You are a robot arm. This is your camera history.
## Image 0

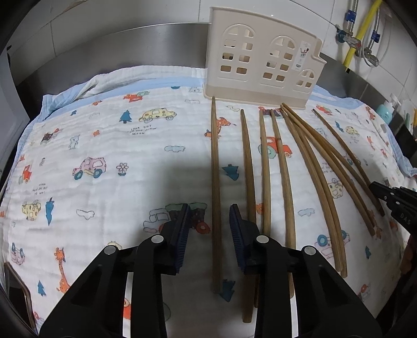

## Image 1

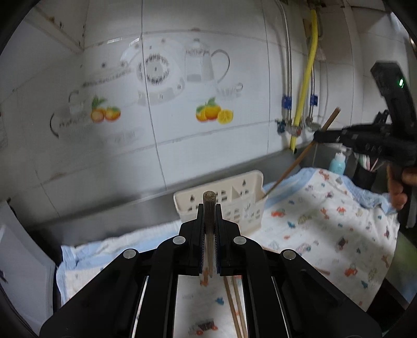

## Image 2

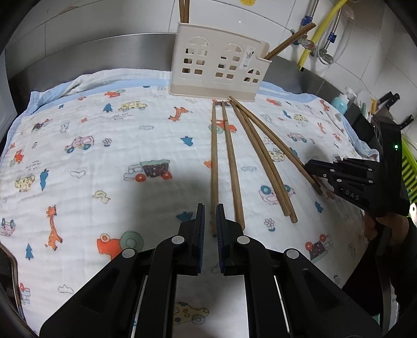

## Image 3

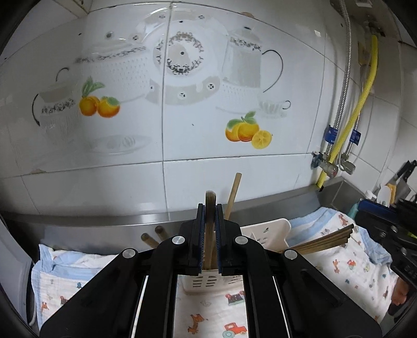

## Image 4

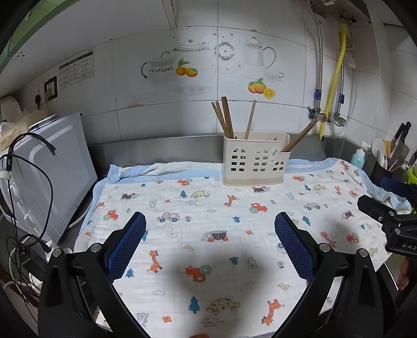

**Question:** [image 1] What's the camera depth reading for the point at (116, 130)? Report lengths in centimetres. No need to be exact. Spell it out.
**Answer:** Twenty-eight centimetres.

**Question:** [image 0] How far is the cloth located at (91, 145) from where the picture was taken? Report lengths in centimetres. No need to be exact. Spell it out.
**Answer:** Sixteen centimetres.

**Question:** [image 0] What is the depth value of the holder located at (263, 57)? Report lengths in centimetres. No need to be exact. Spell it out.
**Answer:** Seventeen centimetres.

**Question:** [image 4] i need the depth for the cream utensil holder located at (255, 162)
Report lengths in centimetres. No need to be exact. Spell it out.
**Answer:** Forty-two centimetres.

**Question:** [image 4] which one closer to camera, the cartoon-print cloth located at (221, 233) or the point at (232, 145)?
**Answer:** The cartoon-print cloth located at (221, 233).

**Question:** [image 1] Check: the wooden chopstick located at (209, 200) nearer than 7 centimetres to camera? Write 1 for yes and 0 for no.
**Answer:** 0

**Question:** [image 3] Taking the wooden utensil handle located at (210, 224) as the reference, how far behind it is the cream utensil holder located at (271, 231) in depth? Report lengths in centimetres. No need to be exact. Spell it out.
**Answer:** Fifteen centimetres.

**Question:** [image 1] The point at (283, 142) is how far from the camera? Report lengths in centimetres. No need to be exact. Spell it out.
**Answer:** Fifty-two centimetres.

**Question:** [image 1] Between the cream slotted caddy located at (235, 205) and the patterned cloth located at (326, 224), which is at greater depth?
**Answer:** The patterned cloth.

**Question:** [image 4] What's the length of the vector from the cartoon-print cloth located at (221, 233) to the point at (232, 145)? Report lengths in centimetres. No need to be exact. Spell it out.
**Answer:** Twenty-one centimetres.

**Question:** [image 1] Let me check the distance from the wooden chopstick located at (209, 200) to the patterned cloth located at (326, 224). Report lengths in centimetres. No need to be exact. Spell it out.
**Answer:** Forty-three centimetres.

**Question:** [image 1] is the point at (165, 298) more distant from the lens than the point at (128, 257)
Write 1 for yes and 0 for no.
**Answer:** 0

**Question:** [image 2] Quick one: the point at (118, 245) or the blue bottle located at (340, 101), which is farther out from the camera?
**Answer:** The blue bottle located at (340, 101).

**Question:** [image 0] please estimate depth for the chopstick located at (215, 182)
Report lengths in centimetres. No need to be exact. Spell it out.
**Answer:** Fourteen centimetres.

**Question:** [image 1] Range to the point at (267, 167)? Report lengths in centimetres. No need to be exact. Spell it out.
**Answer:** Forty-nine centimetres.

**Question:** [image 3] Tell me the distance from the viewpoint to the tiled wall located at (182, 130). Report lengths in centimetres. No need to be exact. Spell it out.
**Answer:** Twenty-three centimetres.

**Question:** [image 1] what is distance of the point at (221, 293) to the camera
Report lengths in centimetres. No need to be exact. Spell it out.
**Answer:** Twenty-five centimetres.

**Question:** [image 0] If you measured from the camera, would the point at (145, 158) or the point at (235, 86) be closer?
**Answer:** The point at (145, 158).

